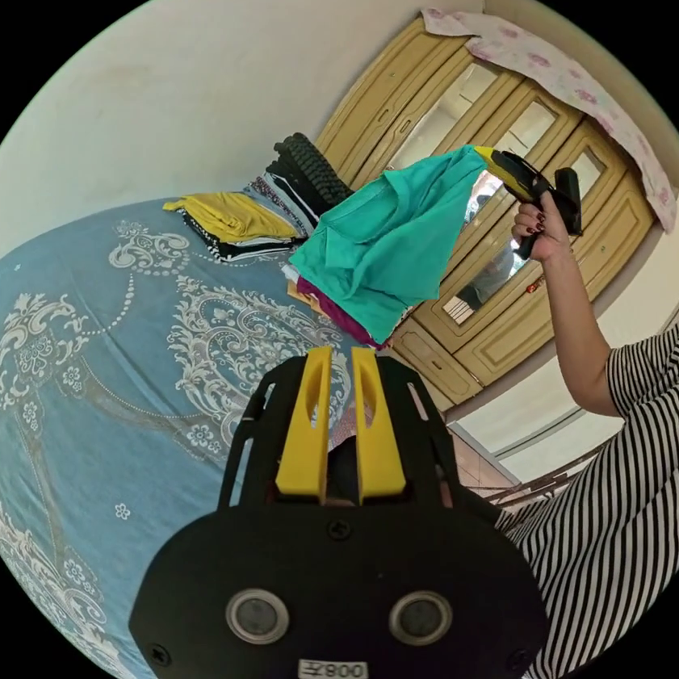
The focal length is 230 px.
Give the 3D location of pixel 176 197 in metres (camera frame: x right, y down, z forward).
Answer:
(-0.704, -0.637, 0.730)

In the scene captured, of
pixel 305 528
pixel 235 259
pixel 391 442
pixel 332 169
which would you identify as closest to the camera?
pixel 305 528

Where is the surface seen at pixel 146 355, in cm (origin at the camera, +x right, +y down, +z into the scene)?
(-37.5, 2.3, 34.4)

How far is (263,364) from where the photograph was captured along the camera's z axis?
0.48 metres

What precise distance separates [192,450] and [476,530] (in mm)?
399

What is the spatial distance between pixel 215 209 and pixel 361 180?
2.995ft

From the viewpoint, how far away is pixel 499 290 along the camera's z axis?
119.7 centimetres

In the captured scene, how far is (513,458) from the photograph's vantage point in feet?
4.95

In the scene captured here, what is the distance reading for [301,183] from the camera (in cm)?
86.3

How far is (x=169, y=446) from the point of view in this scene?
27.7 cm

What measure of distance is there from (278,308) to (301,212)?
55.6 centimetres

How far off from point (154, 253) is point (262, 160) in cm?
88.7

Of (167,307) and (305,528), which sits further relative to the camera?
(167,307)

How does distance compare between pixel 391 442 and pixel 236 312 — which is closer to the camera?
pixel 391 442

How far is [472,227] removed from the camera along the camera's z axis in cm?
110.2

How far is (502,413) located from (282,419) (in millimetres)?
1920

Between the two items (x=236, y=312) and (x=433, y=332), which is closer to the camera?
(x=236, y=312)

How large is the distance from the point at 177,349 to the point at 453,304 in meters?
1.46

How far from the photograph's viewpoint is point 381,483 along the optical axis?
0.06m

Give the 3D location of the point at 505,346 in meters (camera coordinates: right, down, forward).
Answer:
(1.158, 0.028, 1.332)

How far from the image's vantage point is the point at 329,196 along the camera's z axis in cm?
86.4

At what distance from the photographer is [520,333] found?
125.1 centimetres

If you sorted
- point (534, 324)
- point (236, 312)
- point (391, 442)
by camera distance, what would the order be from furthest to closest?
point (534, 324)
point (236, 312)
point (391, 442)
